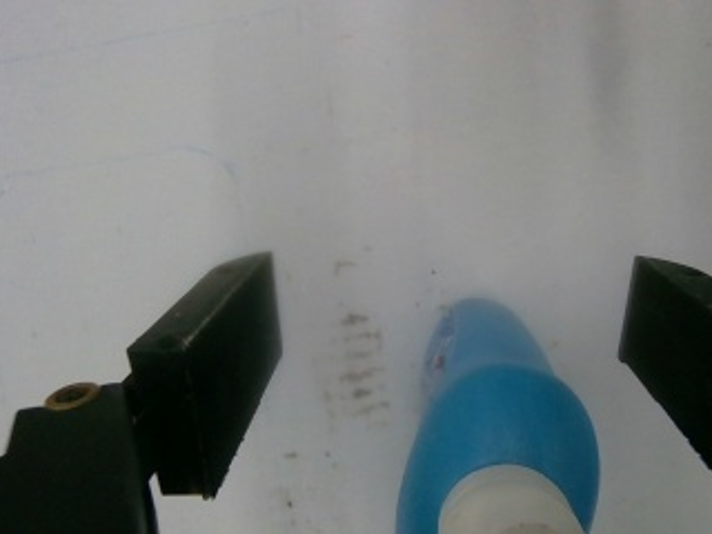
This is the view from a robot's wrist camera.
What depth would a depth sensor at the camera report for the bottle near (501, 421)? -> 11.6 cm
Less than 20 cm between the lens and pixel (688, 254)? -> nope
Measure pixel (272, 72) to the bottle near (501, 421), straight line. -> 25.3 cm
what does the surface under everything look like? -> it's a plain whitish surface with some dark smudges and faint blue lines on it.
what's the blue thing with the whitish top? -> looks like a plastic bottle
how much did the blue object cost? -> i can't tell its price from the photo.
